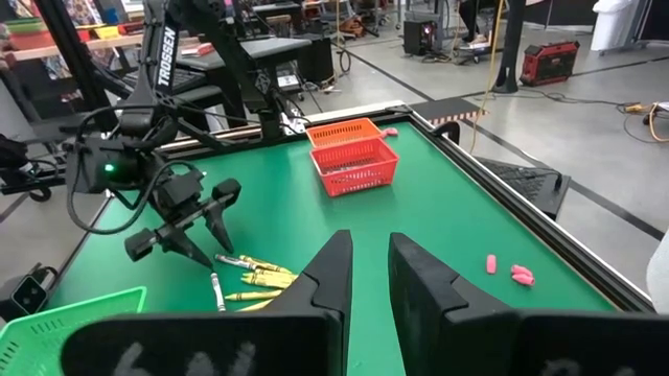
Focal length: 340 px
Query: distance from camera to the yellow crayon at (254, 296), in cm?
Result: 45.2 centimetres
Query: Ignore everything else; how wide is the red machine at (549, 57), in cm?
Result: 51.0 centimetres
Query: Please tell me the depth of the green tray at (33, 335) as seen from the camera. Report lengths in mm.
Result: 404 millimetres
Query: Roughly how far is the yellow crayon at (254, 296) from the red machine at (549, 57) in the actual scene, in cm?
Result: 384.3 centimetres
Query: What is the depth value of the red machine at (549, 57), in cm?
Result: 328.3 centimetres
